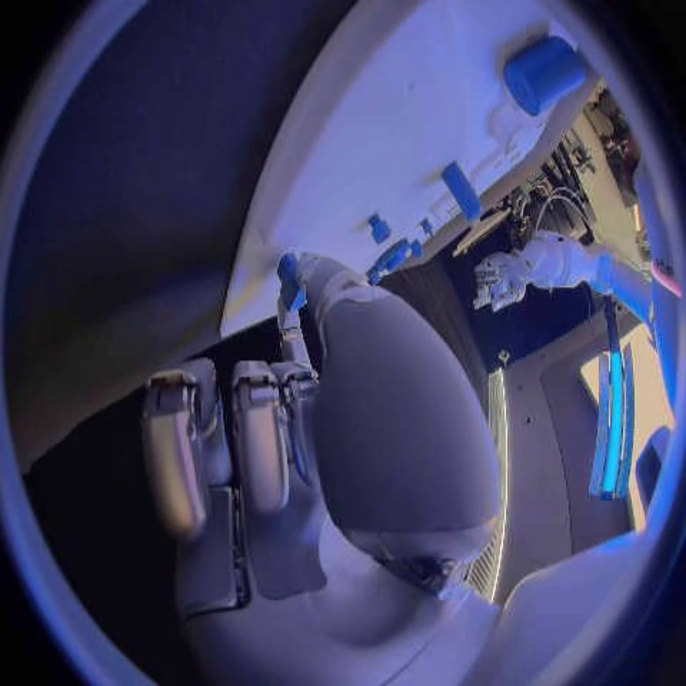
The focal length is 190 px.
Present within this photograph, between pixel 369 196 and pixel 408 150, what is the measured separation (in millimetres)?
30

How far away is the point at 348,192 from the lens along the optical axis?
0.085 meters

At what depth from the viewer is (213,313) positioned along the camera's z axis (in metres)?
0.134

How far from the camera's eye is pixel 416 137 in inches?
2.71

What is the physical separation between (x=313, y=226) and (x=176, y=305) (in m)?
0.095

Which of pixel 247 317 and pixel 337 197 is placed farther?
pixel 247 317

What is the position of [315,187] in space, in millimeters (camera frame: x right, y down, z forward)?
(-10, -52, 71)

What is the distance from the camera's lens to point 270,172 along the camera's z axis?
0.220ft

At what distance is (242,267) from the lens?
107 mm

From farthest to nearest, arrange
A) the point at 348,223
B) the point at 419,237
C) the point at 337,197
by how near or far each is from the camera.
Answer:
the point at 419,237 > the point at 348,223 > the point at 337,197

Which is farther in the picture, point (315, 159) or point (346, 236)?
point (346, 236)

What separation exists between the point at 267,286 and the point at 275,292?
0.058 ft

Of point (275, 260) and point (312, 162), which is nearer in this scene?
point (312, 162)

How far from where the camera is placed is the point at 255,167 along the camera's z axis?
0.215 feet

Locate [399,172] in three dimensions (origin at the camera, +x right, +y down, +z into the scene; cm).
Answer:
(3.5, -7.7, 8.9)

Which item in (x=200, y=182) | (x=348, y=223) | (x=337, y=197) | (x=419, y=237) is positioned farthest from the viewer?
(x=419, y=237)

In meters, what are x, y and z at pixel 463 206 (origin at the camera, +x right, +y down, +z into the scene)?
(0.095, -0.082, 0.113)

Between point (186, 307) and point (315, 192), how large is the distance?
10.4 centimetres

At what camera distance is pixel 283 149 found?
0.059m

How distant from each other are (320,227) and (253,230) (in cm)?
3.6

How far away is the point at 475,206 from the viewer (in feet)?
0.347

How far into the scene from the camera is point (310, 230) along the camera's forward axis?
97mm

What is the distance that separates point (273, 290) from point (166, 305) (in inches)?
3.40
